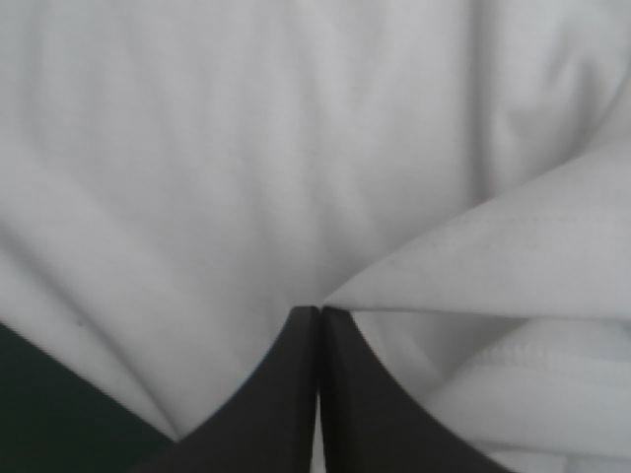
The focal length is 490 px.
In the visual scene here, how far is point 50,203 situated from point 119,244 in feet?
0.109

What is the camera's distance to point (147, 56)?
0.189m

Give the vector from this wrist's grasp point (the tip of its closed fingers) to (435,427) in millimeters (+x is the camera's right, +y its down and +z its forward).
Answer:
(16, -1, -51)

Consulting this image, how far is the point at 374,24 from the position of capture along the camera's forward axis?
0.173 m

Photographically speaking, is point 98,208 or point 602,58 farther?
point 98,208

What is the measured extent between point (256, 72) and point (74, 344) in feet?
0.411

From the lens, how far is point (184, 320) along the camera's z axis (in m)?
0.180

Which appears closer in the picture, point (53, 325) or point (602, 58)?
point (602, 58)

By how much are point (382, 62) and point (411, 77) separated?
12 mm

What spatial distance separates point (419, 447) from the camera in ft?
0.212

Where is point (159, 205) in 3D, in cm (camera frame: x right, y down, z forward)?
(-5.9, -0.3, 18.6)

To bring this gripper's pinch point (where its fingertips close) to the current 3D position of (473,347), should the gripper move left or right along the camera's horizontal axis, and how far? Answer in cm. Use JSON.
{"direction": "right", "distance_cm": 5.2}

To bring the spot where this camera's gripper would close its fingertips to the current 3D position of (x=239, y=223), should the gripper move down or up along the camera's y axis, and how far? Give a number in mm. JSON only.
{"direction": "up", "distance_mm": 29}

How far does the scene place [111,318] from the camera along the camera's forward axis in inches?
7.16

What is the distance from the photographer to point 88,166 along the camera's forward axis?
19.1 centimetres

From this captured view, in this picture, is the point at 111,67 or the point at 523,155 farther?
the point at 111,67

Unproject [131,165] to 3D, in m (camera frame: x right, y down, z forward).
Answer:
(-0.070, -0.019, 0.189)

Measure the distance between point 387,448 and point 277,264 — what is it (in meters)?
0.115

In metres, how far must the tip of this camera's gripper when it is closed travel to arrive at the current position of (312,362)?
0.030

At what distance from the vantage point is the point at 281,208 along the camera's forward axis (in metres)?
0.177

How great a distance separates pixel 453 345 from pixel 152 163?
0.128 meters

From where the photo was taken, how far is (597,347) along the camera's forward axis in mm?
145

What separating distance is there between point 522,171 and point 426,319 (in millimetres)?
58

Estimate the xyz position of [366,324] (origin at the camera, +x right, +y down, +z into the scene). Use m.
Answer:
(0.018, 0.039, 0.170)

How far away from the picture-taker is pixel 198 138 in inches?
7.25
